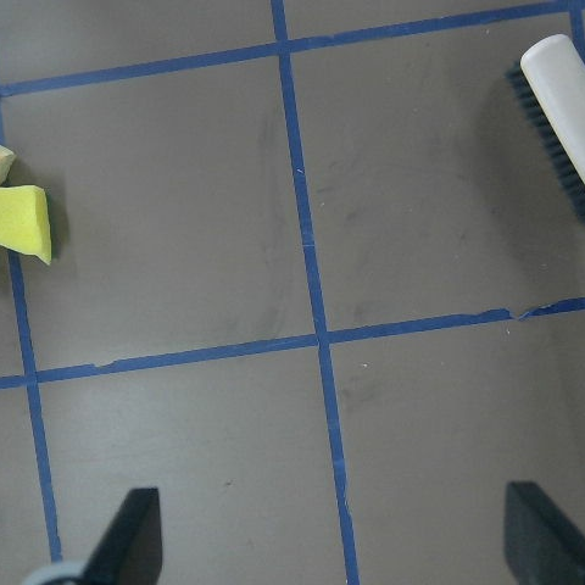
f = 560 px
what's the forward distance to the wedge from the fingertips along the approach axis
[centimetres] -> 29.4
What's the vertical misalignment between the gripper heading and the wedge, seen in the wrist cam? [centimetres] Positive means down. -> -8.8
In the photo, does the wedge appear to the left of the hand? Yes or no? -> Yes
